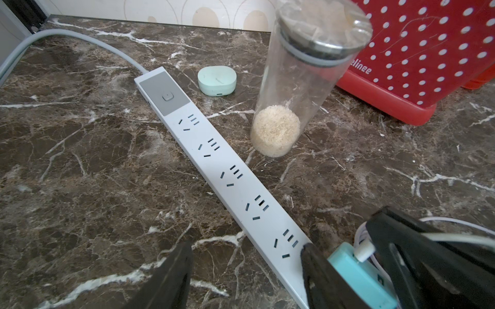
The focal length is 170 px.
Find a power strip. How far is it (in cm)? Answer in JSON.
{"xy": [214, 160], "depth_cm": 19.7}
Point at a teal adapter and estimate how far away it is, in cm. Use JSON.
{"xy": [355, 275], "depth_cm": 12.6}
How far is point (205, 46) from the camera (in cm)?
32.7
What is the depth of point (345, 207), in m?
0.223
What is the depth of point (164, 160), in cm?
22.3
